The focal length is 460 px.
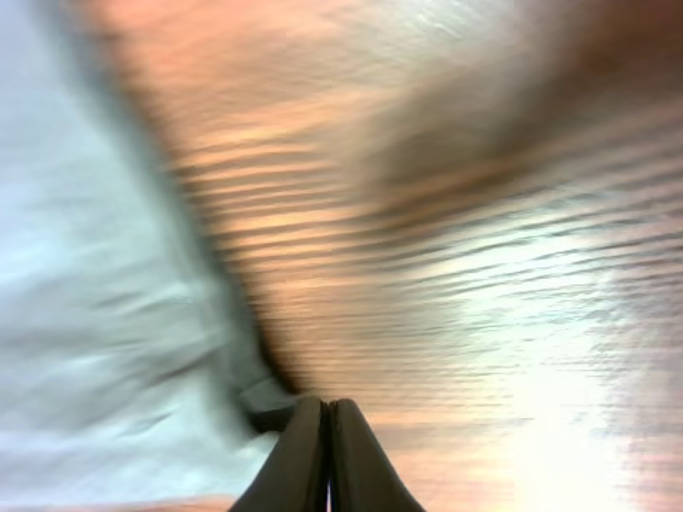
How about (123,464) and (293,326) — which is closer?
(293,326)

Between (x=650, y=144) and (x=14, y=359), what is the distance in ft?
0.72

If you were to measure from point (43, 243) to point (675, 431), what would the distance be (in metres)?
0.19

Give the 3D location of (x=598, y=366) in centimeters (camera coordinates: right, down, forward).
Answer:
(6.1, 2.6, 11.2)

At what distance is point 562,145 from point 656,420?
7.6cm

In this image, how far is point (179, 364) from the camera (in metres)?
0.16

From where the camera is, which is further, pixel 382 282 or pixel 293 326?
pixel 293 326

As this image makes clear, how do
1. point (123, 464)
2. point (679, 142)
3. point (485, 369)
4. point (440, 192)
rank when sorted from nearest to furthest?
point (679, 142)
point (440, 192)
point (485, 369)
point (123, 464)

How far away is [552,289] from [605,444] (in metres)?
0.05

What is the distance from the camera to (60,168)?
0.435 ft

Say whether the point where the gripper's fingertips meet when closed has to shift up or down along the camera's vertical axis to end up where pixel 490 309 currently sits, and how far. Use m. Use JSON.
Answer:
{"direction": "up", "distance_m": 0.022}

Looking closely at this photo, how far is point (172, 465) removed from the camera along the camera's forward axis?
19.2 cm

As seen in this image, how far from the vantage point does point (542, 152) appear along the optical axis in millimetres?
89

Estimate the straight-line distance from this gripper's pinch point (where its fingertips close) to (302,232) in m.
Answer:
0.05

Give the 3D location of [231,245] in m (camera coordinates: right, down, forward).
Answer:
(-0.032, -0.003, 0.132)

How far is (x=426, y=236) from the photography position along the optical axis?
0.355ft

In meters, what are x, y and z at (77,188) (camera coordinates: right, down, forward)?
(-0.079, -0.020, 0.135)

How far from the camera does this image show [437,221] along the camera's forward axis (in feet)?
0.34

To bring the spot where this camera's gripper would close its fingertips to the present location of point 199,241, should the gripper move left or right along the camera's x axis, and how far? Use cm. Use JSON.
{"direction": "left", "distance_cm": 3.8}

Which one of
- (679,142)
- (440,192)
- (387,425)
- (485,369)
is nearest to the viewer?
(679,142)

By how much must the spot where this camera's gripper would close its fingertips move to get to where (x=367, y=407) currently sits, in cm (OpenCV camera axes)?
(1.2, 1.5, 5.6)

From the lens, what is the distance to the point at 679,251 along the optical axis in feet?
0.30

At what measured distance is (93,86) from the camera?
11.5 centimetres

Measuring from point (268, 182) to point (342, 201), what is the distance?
0.064ft

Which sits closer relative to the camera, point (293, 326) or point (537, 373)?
point (537, 373)

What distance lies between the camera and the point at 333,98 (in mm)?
97

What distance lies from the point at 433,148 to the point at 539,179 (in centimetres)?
2.2
